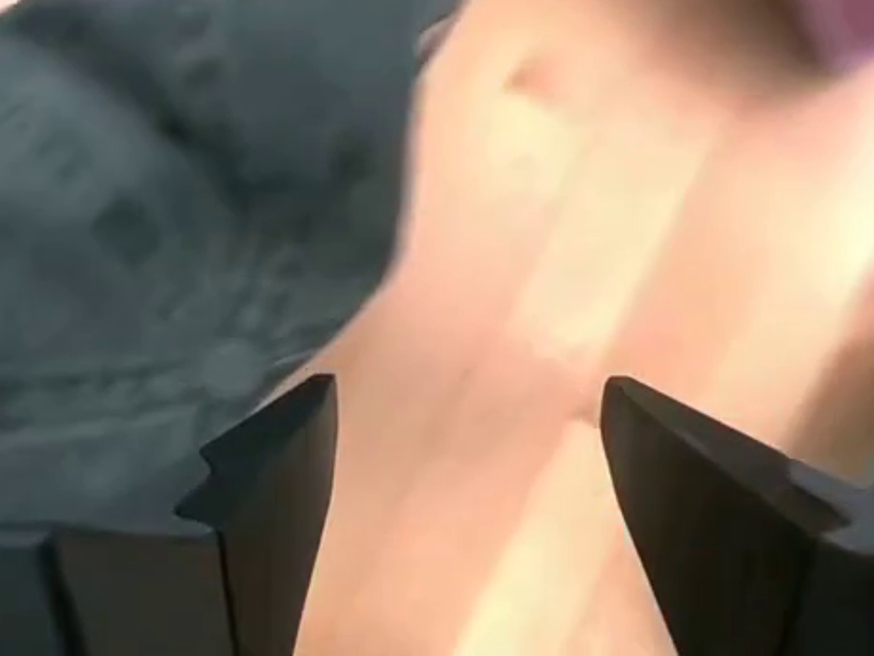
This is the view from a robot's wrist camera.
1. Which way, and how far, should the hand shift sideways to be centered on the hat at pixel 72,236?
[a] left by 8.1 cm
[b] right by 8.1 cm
[a] left by 8.1 cm
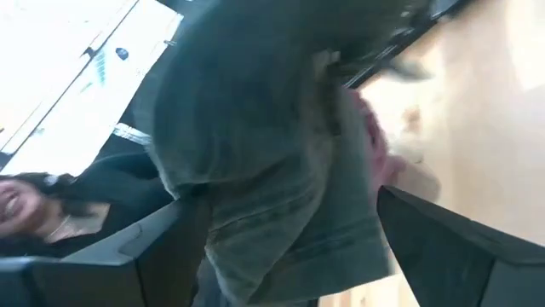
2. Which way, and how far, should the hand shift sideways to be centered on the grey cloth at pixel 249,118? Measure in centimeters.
left by 1.8 cm
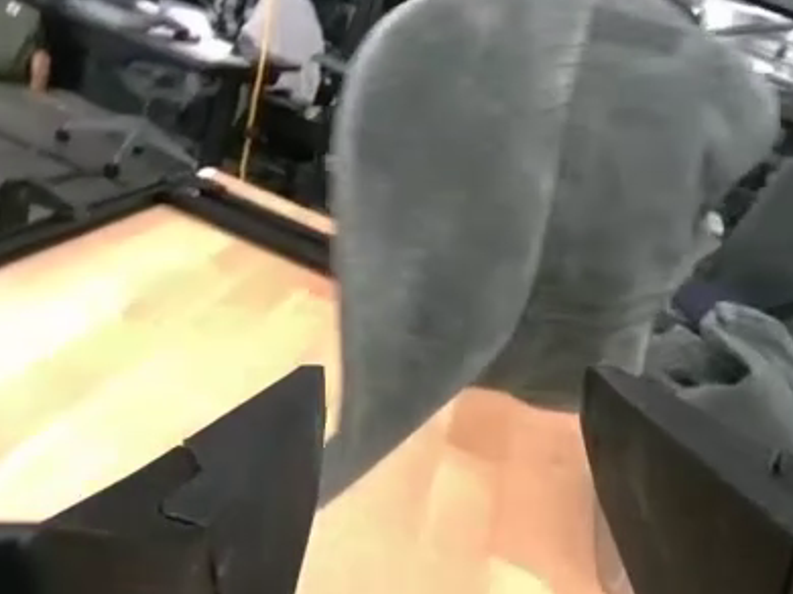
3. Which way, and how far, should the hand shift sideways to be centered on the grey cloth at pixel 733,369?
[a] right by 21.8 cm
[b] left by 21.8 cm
[a] right by 21.8 cm
